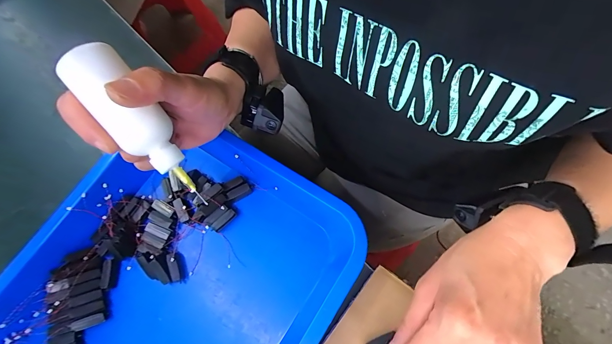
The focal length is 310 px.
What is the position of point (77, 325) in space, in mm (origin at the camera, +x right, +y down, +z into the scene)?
(-212, 143, 291)

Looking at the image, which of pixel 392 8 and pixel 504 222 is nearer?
pixel 392 8

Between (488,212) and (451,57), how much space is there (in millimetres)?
148

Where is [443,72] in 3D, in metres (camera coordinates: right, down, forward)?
(0.094, -0.068, 0.214)

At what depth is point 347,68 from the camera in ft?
0.899

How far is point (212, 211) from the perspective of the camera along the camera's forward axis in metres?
0.317

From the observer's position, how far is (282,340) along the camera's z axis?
0.946ft

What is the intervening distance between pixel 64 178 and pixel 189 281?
0.900ft

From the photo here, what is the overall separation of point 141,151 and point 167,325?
194mm

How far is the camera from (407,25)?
0.213m

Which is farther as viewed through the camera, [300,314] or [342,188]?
[342,188]

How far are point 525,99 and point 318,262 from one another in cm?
21.6

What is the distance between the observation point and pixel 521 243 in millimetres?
224

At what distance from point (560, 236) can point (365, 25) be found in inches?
8.33

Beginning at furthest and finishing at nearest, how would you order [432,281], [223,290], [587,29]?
[223,290], [432,281], [587,29]

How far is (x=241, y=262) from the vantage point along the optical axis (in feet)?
1.025

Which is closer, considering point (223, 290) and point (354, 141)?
point (223, 290)

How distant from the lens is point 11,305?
0.937 feet

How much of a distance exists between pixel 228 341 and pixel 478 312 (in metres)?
0.219

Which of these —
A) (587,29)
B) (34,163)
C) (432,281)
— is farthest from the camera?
(34,163)

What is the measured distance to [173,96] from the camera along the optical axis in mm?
211

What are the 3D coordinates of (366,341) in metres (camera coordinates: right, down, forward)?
(0.052, 0.147, 0.272)

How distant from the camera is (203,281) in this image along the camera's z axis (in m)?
0.311
